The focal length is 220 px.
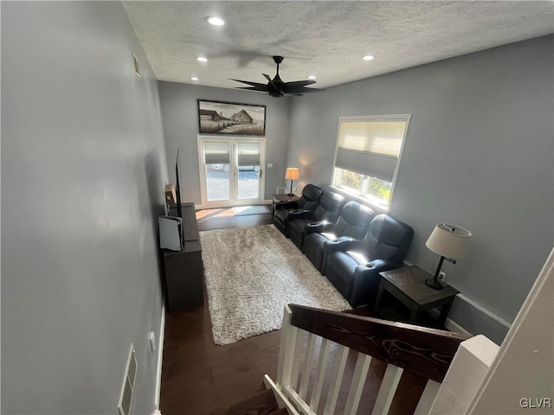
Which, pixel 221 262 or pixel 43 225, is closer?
pixel 43 225

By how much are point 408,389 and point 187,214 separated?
11.6ft

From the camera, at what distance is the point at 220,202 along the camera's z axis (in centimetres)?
587

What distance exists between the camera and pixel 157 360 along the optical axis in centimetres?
191

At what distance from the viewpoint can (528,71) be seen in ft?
5.94

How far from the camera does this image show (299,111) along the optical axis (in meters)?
5.27

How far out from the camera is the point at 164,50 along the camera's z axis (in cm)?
255

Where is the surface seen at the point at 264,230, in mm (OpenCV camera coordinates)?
(-270, 493, 4734)

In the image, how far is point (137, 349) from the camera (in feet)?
4.34

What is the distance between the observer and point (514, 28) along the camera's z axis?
1636 mm

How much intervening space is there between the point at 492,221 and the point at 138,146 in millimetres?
3312

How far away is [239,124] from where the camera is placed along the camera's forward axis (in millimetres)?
5359

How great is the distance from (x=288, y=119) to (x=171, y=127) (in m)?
2.81

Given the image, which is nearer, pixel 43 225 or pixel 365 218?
pixel 43 225

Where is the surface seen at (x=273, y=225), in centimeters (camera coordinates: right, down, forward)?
(-7, 40, 498)

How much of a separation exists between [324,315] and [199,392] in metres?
1.56

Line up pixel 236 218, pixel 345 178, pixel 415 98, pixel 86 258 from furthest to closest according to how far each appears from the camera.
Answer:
pixel 236 218 > pixel 345 178 > pixel 415 98 > pixel 86 258

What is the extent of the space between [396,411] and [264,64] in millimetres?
3916

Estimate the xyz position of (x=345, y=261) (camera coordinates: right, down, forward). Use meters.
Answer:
(0.93, 0.73, 2.97)

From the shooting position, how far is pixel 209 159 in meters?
5.42

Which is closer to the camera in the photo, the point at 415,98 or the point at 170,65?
the point at 415,98

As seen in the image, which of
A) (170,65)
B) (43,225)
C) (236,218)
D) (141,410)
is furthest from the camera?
(236,218)

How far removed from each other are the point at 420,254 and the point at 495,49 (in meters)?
2.18
